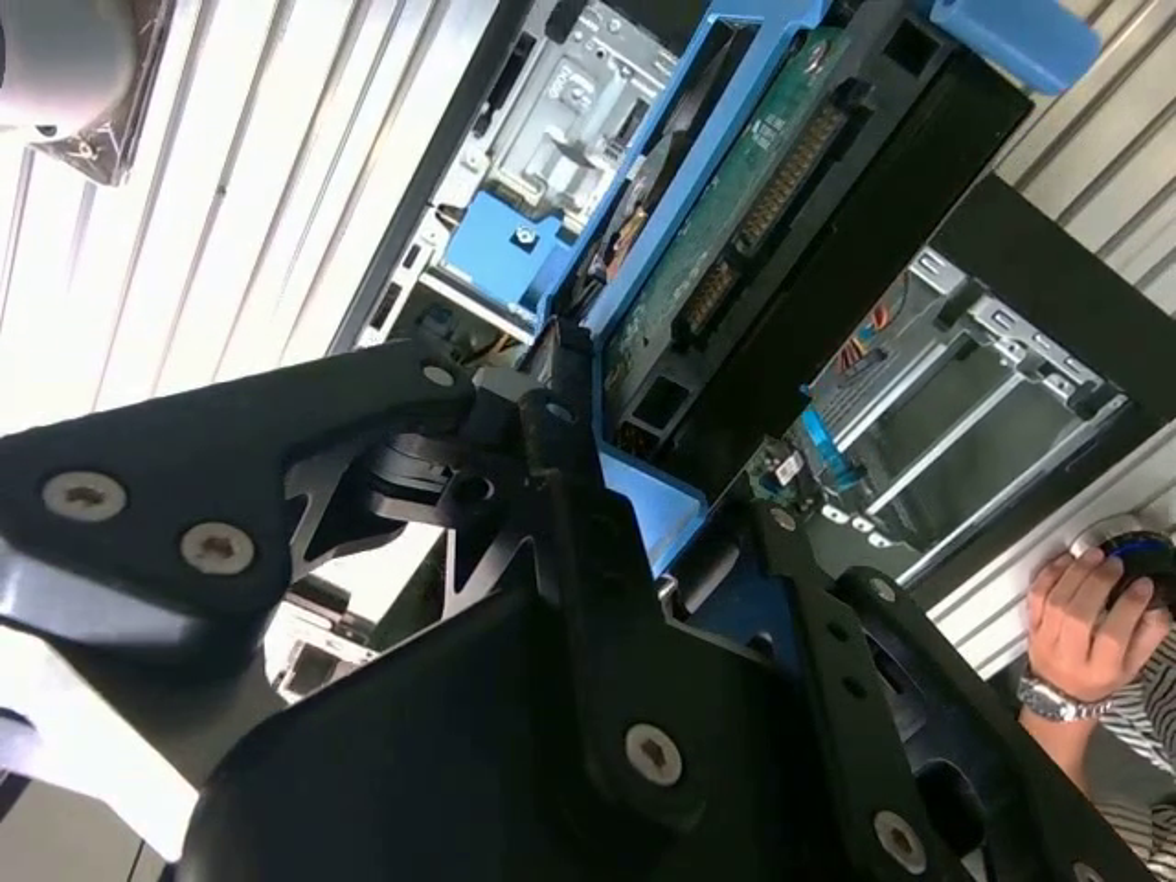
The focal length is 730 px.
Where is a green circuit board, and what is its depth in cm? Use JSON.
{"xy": [791, 124], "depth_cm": 11.3}
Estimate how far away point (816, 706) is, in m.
0.081
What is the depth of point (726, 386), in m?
0.127
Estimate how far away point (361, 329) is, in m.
0.351
